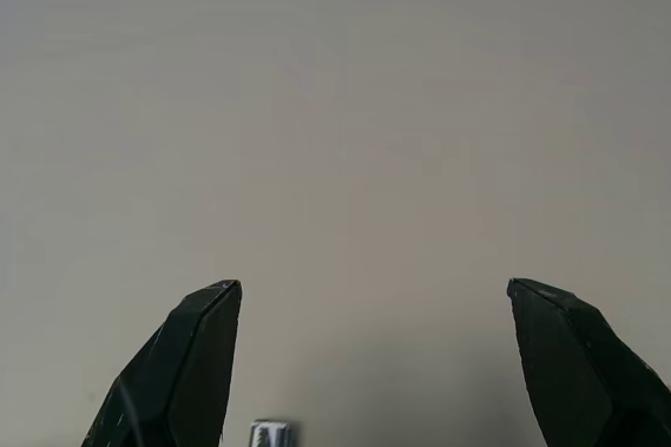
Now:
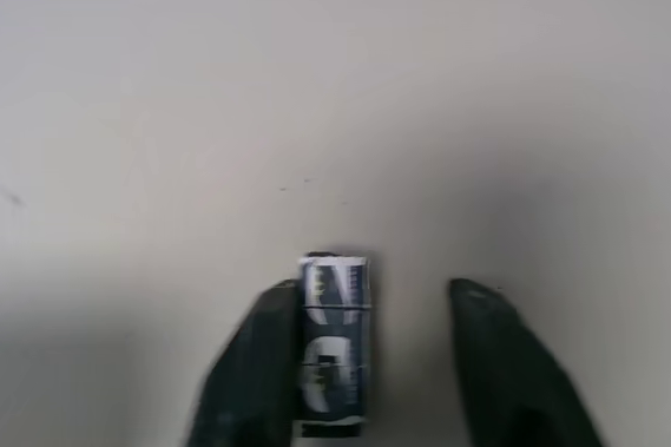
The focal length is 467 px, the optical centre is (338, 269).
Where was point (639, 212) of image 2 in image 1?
[446, 382]
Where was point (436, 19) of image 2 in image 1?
[330, 278]
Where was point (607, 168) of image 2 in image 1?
[427, 357]
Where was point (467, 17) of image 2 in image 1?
[347, 276]
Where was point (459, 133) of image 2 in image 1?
[342, 342]
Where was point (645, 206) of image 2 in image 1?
[449, 378]
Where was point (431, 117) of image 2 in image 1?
[327, 334]
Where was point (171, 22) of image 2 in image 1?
[181, 286]
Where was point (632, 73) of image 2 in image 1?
[438, 303]
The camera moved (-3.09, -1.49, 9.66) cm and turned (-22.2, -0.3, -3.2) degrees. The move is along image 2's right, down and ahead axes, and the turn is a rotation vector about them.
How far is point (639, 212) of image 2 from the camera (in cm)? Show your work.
In image 1: (446, 382)
Lens distortion: small
Without the rotation = (446, 382) rotated by (22.2, 0.3, 3.2) degrees = (445, 204)
Parallax in x = 445 - 639 = -194 px
Pixels from centre = 445 - 338 = 107 px
Depth = (focal length · move right - pixels from centre · move ahead) / parallax = (467 · (-3.09) - 107 · 9.66) / (-194) = (-1443.03 - 1033.62) / (-194) = -2476.65 / (-194) = 12.8 cm
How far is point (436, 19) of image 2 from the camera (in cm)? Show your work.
In image 1: (330, 278)
Lens distortion: small
Without the rotation = (330, 278) rotated by (22.2, 0.3, 3.2) degrees = (337, 89)
Parallax in x = 337 - 436 = -99 px
Pixels from centre = 337 - 338 = -1 px
Depth = (focal length · move right - pixels from centre · move ahead) / parallax = (467 · (-3.09) - (-1) · 9.66) / (-99) = (-1443.03 - (-9.66)) / (-99) = -1433.37 / (-99) = 14.5 cm
